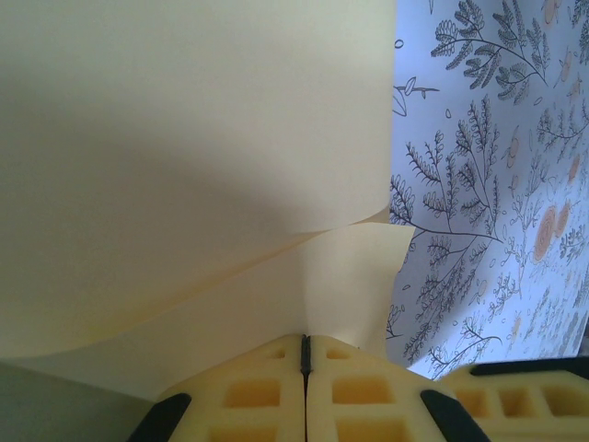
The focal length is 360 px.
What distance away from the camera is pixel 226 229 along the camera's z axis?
0.07 meters

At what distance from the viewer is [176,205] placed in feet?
0.21

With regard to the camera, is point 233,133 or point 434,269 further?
point 434,269

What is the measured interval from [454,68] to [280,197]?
0.257 ft

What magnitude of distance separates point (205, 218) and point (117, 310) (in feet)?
0.07

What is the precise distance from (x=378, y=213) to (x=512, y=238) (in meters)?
0.13

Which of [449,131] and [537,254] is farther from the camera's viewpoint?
[537,254]

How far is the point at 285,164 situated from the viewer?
3.03 inches

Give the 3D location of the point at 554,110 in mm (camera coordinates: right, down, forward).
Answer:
(139, -60, 192)

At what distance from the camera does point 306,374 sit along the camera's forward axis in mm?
69

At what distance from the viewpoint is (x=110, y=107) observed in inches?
2.06

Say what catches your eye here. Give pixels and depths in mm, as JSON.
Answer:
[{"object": "table", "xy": [489, 185], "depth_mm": 156}]

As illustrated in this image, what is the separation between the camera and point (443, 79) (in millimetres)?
112

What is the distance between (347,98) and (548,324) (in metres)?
0.34

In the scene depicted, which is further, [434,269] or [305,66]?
[434,269]

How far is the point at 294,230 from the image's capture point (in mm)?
83

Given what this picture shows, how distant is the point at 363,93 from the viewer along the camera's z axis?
0.09 m

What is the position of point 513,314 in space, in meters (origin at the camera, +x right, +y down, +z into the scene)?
(0.142, 0.061, 0.234)
